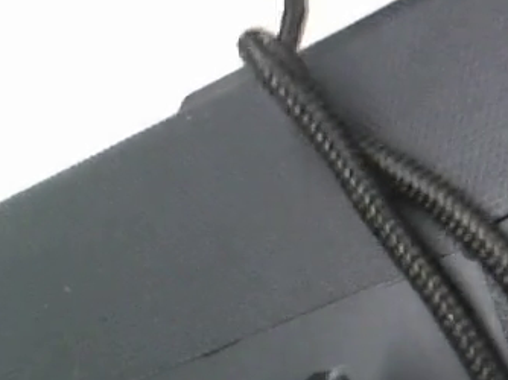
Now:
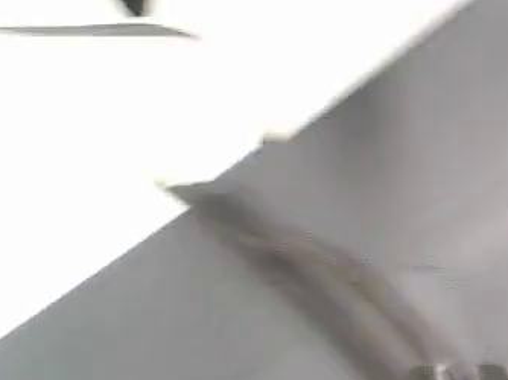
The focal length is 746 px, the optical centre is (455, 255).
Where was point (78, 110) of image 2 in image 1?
out of view
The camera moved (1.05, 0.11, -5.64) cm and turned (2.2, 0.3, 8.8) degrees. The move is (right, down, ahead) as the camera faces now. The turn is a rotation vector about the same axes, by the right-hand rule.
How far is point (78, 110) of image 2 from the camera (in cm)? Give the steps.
In image 1: out of view, so can't triangulate
Estimated depth ≈ 35.9 cm
